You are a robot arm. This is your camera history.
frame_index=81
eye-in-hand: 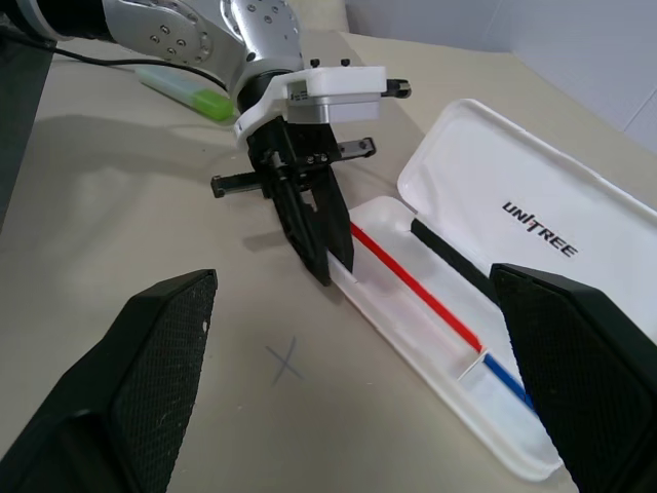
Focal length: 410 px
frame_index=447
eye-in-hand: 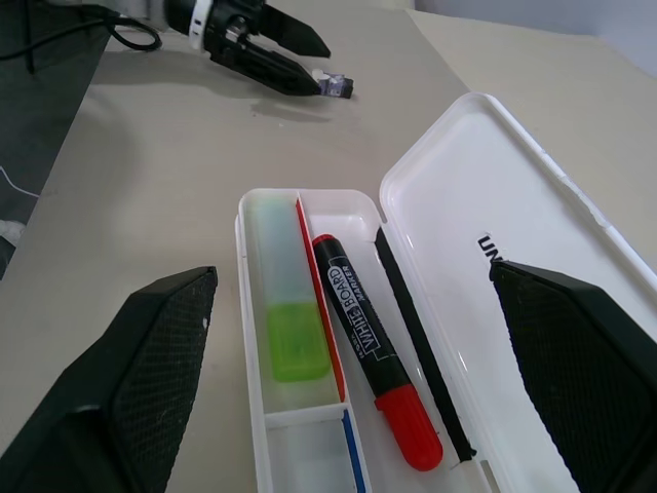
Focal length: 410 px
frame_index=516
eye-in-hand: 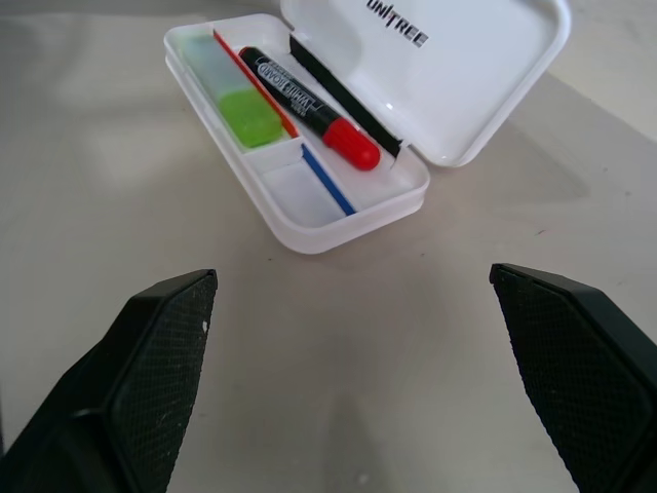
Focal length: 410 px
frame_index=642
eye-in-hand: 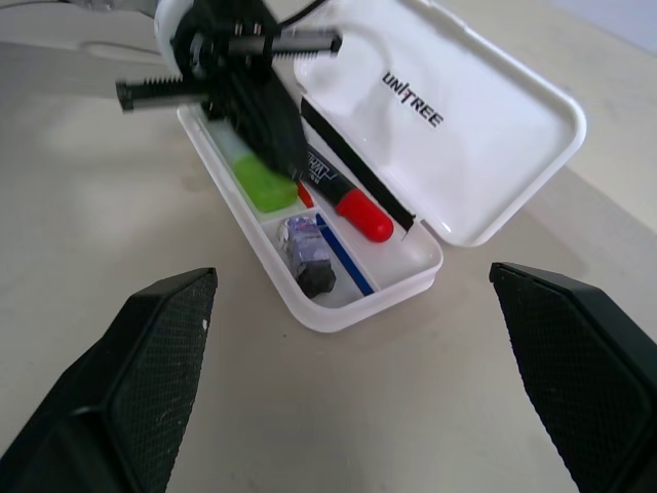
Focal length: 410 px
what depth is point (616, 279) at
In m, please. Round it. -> 0.23
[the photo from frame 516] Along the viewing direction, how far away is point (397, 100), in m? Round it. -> 0.22
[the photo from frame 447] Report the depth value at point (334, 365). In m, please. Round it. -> 0.18
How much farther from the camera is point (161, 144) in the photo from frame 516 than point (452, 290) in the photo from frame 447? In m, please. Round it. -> 0.03
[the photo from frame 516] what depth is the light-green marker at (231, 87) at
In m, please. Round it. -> 0.23
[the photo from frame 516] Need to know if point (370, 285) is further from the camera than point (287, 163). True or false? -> false
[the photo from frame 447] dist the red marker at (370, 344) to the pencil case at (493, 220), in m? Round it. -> 0.08
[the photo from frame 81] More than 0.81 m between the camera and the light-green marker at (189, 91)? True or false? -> false
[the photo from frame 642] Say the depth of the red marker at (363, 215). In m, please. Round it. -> 0.22
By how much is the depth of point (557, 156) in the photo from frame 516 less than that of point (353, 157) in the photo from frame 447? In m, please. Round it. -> 0.06
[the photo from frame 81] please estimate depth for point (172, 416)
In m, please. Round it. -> 0.07
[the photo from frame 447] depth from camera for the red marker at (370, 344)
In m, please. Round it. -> 0.18
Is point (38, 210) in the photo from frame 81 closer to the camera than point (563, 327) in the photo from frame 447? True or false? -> false
